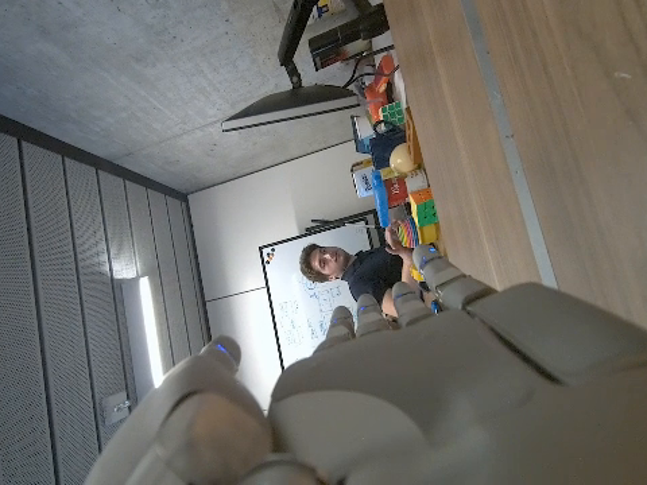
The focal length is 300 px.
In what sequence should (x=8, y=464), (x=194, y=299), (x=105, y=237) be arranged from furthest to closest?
(x=194, y=299) > (x=105, y=237) > (x=8, y=464)

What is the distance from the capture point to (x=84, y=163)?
1.631 m

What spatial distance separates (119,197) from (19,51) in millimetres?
917

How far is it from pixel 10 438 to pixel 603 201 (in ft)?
5.628

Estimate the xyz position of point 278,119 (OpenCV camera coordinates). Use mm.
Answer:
(-123, -298, 799)

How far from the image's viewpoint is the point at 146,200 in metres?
2.058

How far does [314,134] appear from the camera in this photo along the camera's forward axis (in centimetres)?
216.0

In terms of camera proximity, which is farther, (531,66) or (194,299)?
(194,299)

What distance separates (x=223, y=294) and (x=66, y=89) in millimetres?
1575

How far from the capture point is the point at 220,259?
2455 mm

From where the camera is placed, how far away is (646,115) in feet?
0.450

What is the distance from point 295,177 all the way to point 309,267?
107.2 cm

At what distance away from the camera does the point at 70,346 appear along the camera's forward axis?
1310mm

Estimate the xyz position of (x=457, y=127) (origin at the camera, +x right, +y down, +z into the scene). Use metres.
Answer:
(0.145, -0.115, 0.342)

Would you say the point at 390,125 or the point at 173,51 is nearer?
the point at 390,125

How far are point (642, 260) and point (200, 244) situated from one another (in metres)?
2.641

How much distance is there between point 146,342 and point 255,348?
2.901ft

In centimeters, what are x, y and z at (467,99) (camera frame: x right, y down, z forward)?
(13.8, -12.7, 30.6)

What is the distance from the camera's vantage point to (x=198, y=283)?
2417 millimetres

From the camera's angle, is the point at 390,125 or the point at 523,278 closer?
the point at 523,278

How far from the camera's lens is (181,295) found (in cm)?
216.9

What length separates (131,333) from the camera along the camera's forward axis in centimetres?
163.9

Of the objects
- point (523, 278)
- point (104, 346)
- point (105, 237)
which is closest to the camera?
point (523, 278)
